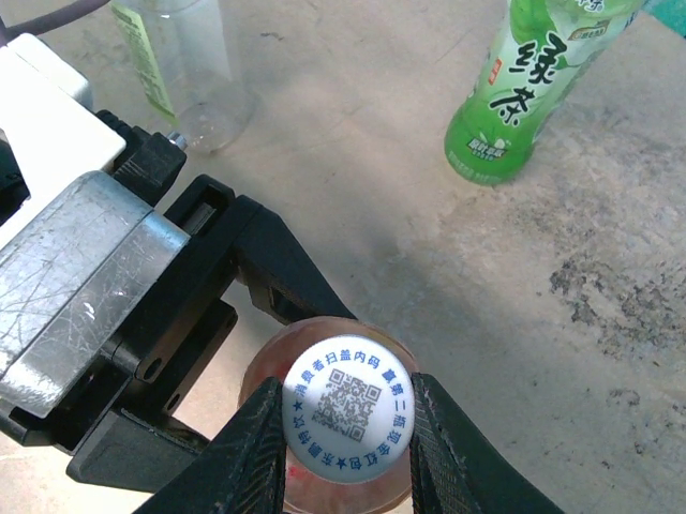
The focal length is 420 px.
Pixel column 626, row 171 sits 0.36 m from the camera.
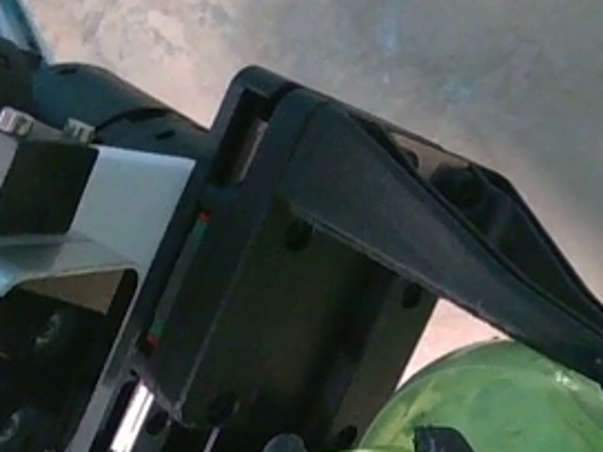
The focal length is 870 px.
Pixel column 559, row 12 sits 0.34 m from the camera.
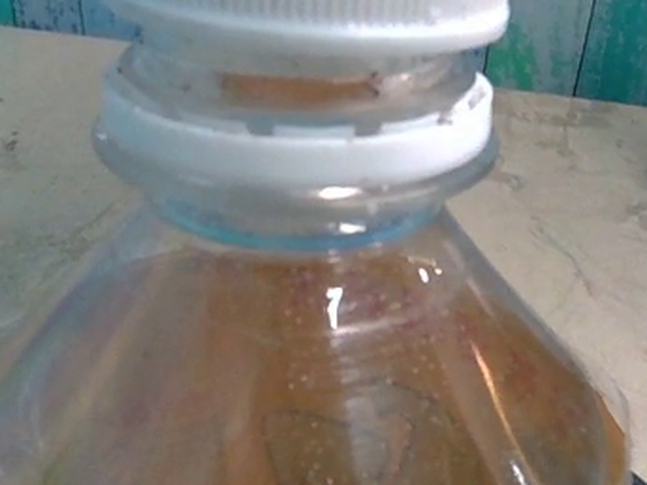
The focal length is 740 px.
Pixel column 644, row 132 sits 0.54 m from the camera.
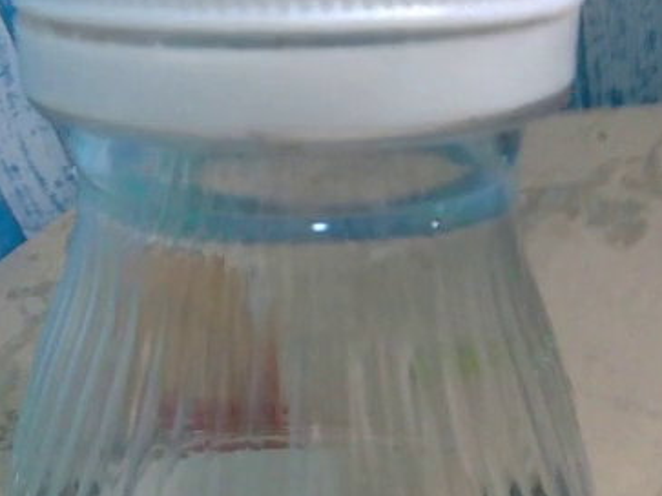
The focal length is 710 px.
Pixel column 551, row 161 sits 0.57 m from the camera.
